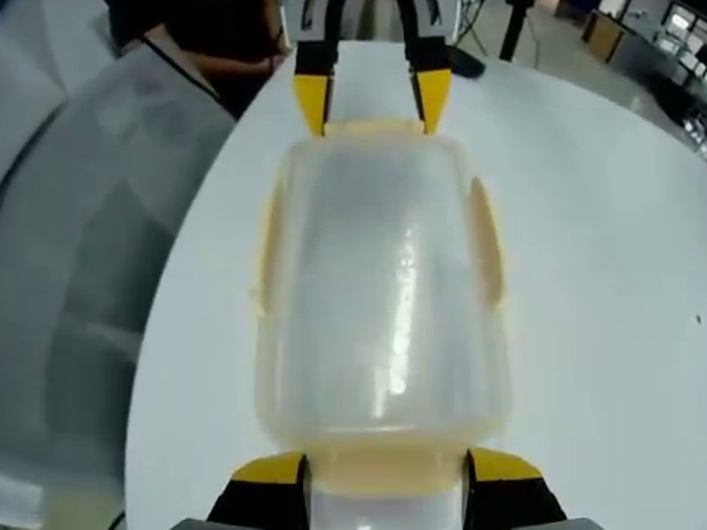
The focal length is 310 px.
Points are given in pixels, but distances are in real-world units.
The vector from pixel x=613, y=91 to pixel x=484, y=138 has a length of 318.3 cm.
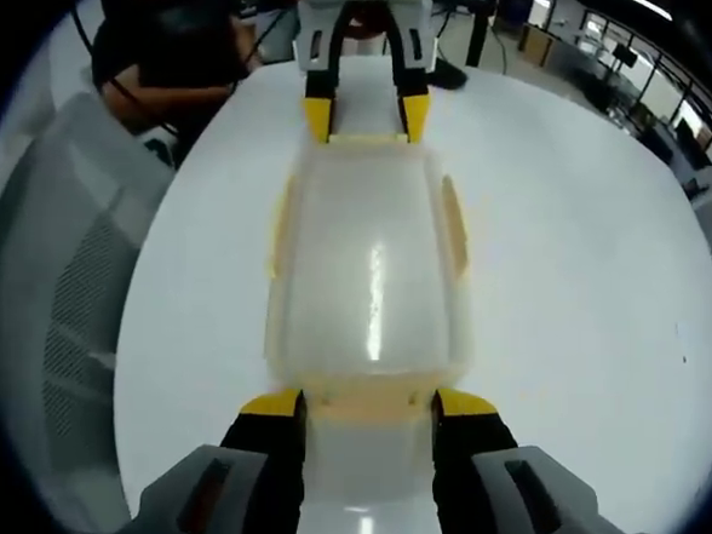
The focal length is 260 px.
The vector from pixel x=170, y=239 to pixel x=544, y=139 has a length of 39.9 cm.
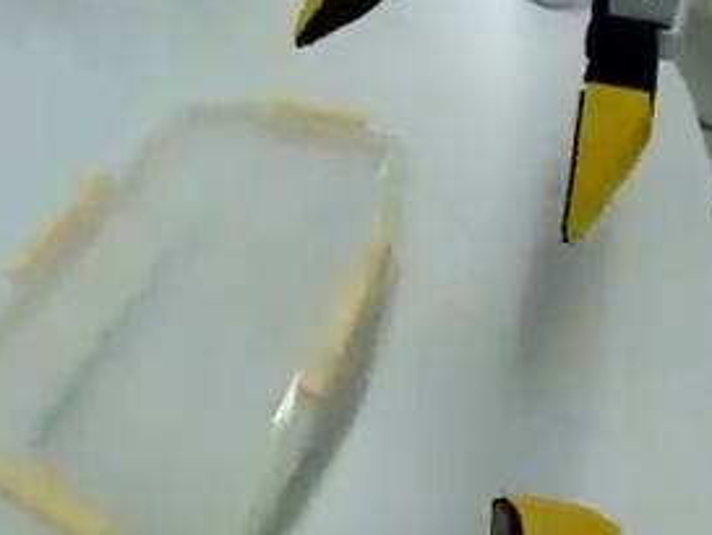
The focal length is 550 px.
The vector from pixel x=335, y=356 to pixel x=163, y=395 has a length of 10.1 cm.
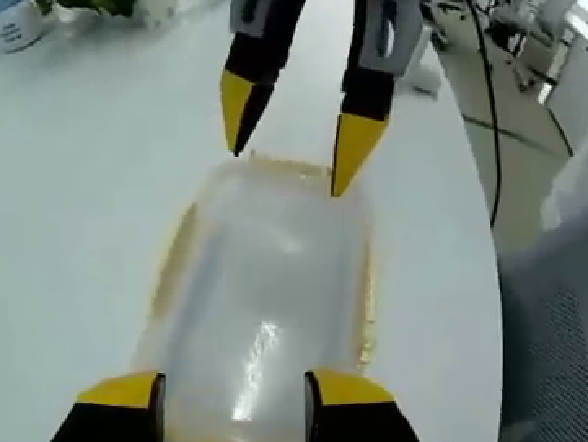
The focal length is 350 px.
The vector from pixel x=468, y=221 to pixel x=486, y=354 has a length of 13.4 cm.
